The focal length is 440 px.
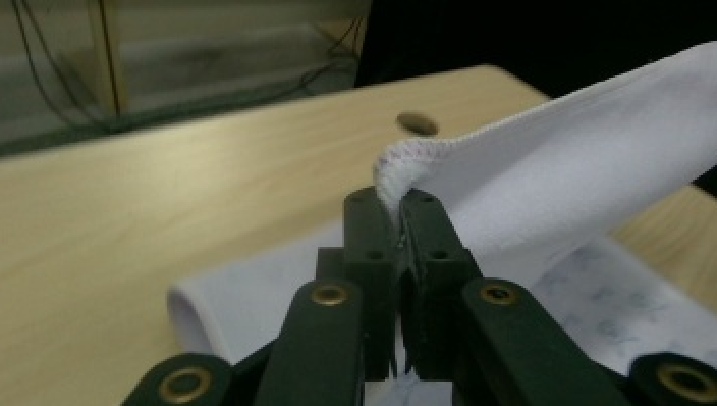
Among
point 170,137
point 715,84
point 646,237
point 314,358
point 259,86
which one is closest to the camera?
point 314,358

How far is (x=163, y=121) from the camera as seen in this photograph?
1.444 m

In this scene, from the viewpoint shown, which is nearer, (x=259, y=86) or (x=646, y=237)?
(x=646, y=237)

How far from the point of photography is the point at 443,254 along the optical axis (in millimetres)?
80

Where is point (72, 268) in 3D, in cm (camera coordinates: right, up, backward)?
(-18.0, -4.1, -27.0)

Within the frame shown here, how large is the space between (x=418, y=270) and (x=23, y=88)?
1.753 m

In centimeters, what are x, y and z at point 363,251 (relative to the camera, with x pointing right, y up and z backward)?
(0.1, -0.9, -8.1)

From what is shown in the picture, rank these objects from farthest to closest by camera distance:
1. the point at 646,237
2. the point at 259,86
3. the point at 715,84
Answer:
the point at 259,86 > the point at 646,237 > the point at 715,84

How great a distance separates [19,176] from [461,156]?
0.333 meters

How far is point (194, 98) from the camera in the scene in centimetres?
157.9

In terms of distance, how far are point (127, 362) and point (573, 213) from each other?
23.6cm

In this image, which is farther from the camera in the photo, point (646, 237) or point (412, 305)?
point (646, 237)

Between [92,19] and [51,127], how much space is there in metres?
0.358

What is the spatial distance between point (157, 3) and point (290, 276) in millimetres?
1298

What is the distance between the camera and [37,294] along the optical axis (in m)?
0.252

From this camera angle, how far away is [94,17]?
1182 mm

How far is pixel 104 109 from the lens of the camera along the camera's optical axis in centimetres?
139.6

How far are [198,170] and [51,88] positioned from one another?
1.417 meters

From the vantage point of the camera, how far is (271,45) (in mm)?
2041

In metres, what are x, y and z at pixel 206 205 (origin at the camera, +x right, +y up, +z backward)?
(-0.116, -0.001, -0.334)

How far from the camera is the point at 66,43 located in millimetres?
1176

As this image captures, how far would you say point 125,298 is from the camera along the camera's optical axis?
0.263 m
